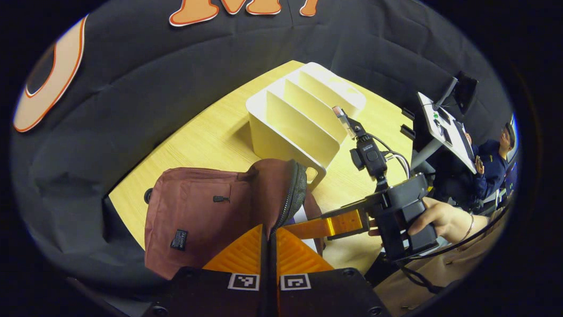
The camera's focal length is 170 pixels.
Less than 100 mm between the lens and the maroon schoolbag at (x=200, y=215)?
Answer:
Nope
Which is nearest the camera out of the wooden table at (x=200, y=136) and the white bookshelf at (x=304, y=120)?
Answer:
The white bookshelf
Any idea how far the spot at pixel (x=183, y=178) is from the wooden table at (x=200, y=136)?
Answer:
Approx. 223 mm
Where along the depth axis is the spot at pixel (x=350, y=143), counting from the camera?
Answer:
Approx. 572 mm
Range to the spot at pixel (x=259, y=106)?
Answer:
Approx. 412 mm
Work out how far the spot at pixel (x=308, y=86) is from the camera's viewpoint.
Answer:
Approx. 517 mm
600 mm: is the spot at pixel (x=143, y=124) farther than that from the camera?
Answer:
Nope
depth of the spot at pixel (x=122, y=207)
Answer:
Approx. 332 mm
